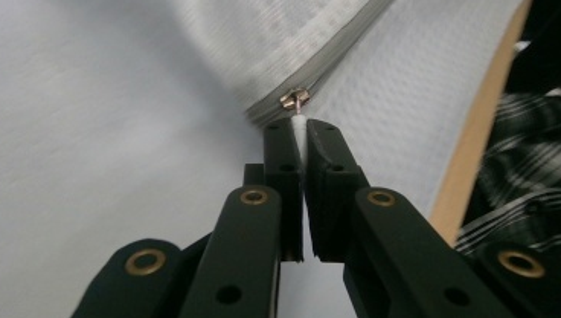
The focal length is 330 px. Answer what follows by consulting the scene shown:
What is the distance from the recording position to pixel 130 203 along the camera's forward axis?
11.2 cm

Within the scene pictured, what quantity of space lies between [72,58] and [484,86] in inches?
9.16

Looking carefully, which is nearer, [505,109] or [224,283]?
[224,283]

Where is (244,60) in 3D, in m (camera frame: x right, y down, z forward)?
(-0.015, -0.042, 0.142)

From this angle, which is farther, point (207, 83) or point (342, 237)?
point (207, 83)

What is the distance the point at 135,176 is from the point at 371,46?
132 millimetres

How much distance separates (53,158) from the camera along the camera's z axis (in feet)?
0.354

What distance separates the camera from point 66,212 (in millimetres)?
104

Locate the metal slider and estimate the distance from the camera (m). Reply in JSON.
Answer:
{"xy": [293, 98], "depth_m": 0.134}

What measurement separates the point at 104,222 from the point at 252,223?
66 millimetres

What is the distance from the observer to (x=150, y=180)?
0.118m

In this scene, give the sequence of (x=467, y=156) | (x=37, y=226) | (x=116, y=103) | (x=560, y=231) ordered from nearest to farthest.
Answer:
(x=37, y=226), (x=116, y=103), (x=467, y=156), (x=560, y=231)

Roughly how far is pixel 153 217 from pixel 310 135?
0.061 metres

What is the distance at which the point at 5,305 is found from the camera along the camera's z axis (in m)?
0.090

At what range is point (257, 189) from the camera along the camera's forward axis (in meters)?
0.080

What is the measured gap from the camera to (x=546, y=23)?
0.437 m

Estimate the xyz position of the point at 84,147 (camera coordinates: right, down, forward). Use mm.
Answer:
(-68, -4, 113)

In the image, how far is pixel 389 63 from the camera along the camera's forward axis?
0.177 meters
